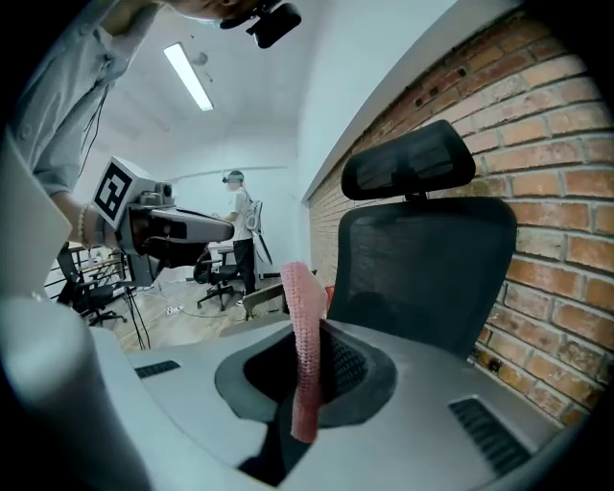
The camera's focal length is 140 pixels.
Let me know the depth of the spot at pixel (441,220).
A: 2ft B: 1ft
B
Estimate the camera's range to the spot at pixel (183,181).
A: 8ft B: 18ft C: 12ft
A
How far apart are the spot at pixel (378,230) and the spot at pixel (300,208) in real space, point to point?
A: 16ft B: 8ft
B
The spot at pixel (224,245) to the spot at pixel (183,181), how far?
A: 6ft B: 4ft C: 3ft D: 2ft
A
